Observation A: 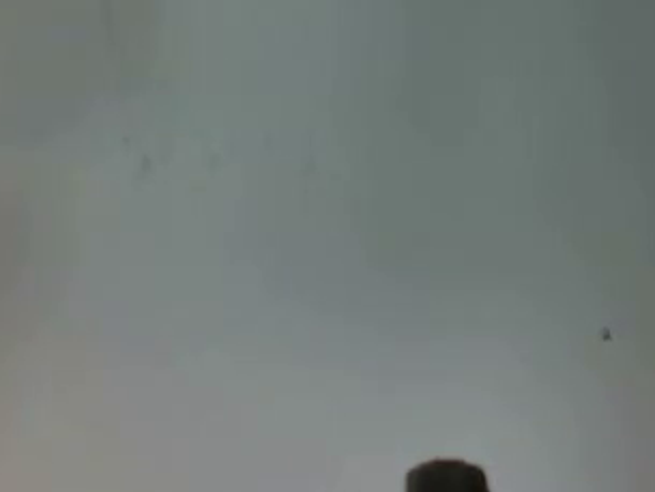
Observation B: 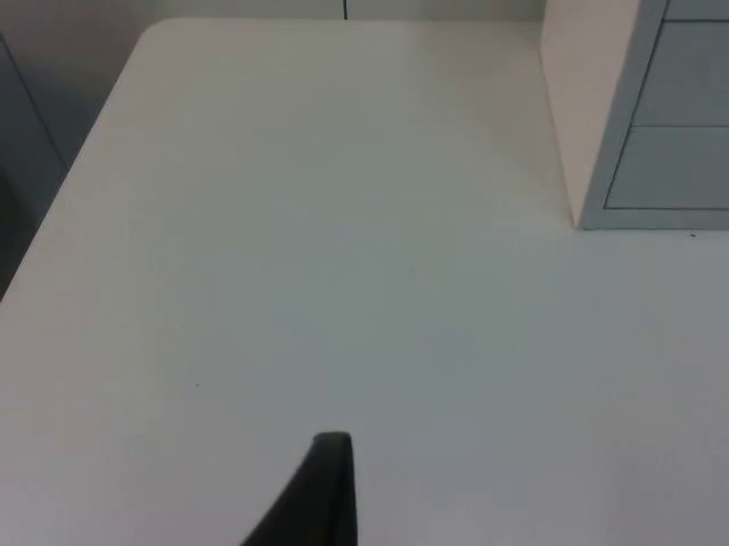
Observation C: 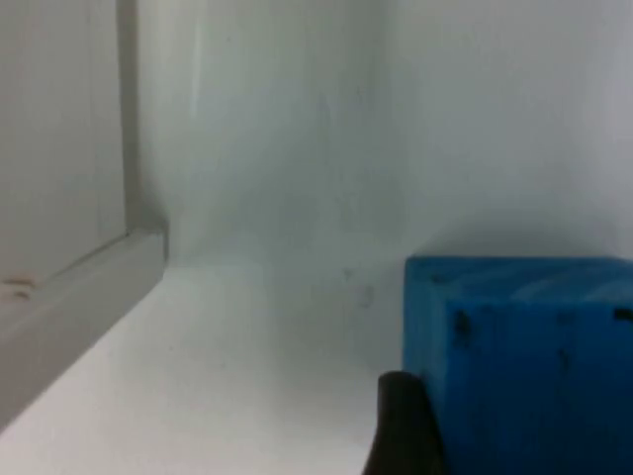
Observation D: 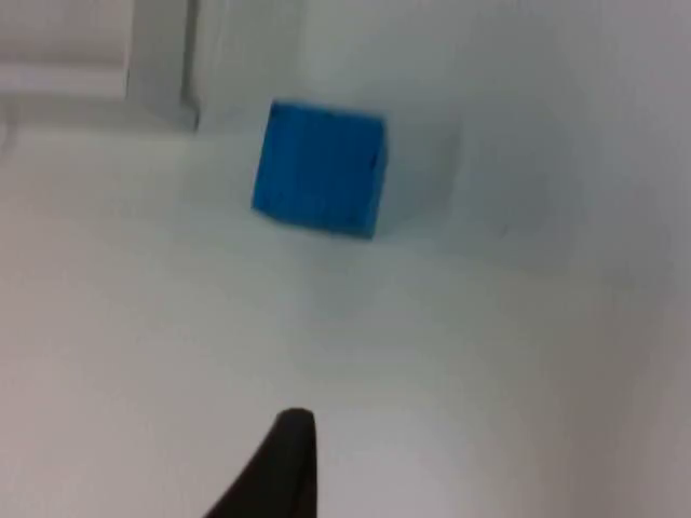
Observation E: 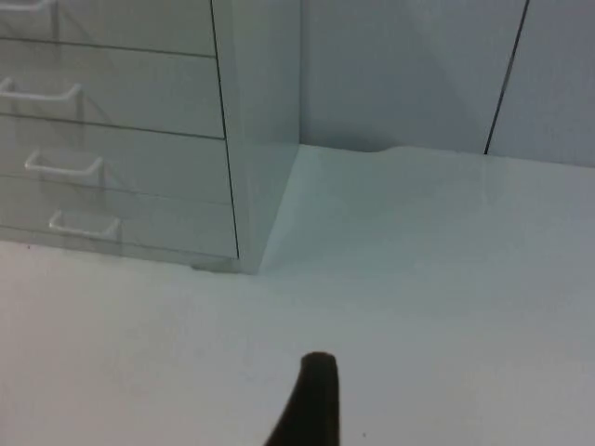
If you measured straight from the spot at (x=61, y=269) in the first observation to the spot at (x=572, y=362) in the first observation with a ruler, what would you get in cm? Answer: Around 12.2 cm
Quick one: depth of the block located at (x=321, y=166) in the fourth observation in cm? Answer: Around 27.7 cm
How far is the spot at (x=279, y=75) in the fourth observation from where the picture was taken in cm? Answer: Around 33.9 cm
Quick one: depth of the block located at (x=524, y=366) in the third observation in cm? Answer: Around 9.3 cm
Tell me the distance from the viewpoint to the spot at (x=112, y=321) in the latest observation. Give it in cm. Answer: Around 57.2 cm
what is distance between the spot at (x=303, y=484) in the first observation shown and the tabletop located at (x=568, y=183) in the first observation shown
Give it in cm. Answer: Around 9.2 cm
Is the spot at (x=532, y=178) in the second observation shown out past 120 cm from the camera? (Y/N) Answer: N
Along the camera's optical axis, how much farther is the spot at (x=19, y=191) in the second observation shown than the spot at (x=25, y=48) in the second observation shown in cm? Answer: Around 20.5 cm
